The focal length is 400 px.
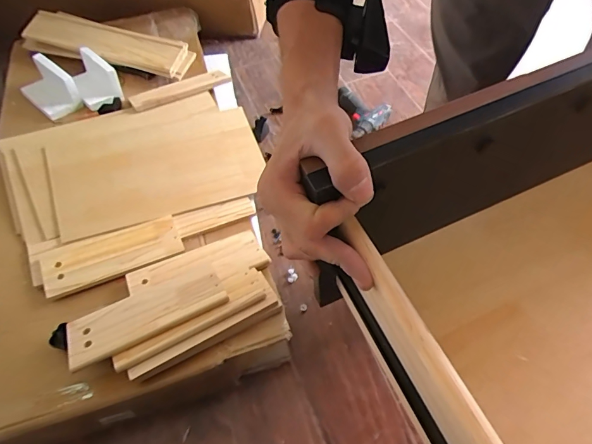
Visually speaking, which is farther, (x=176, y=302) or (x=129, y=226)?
(x=129, y=226)

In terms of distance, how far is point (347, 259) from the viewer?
0.904 feet

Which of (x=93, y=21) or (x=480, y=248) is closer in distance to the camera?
(x=480, y=248)

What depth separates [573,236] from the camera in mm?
385

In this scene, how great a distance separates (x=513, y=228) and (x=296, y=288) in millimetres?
604

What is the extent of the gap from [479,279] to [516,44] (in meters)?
0.331

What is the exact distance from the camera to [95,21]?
4.439 feet

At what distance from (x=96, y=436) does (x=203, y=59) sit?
1.076m

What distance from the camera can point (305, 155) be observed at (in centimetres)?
26.8

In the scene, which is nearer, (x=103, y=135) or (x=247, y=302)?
(x=247, y=302)

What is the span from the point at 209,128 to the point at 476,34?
0.767m

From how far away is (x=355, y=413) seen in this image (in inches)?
31.07

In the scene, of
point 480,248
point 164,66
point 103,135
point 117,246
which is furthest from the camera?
point 164,66

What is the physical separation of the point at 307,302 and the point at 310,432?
10.34 inches

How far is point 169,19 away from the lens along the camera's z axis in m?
1.331

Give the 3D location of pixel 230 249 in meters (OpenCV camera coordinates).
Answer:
(-0.149, 0.063, 0.899)

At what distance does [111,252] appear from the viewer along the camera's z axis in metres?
0.881

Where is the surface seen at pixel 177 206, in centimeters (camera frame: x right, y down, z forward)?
(-29.4, -3.8, 98.1)

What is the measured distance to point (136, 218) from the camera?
0.931 m

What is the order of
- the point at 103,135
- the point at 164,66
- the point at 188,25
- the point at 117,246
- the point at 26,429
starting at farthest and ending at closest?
the point at 188,25
the point at 164,66
the point at 103,135
the point at 117,246
the point at 26,429

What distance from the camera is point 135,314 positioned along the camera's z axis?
2.452 ft

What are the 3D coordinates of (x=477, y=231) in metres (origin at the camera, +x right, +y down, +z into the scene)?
(0.181, 0.009, 0.395)

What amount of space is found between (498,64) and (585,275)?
29.9 cm
